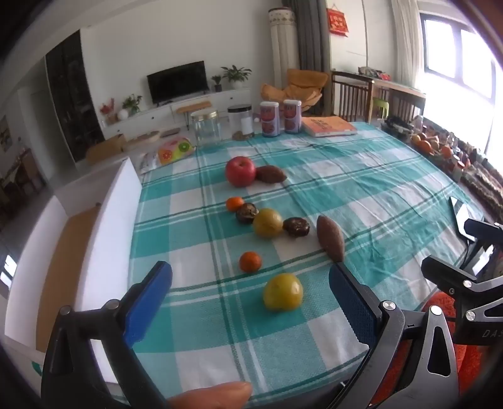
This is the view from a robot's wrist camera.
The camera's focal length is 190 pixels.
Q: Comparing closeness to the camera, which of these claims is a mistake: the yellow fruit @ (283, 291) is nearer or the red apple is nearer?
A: The red apple is nearer.
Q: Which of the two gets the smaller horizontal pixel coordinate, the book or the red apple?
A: The red apple.
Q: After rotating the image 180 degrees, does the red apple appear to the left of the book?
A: No.
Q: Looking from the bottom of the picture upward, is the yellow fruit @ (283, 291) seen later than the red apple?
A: No.
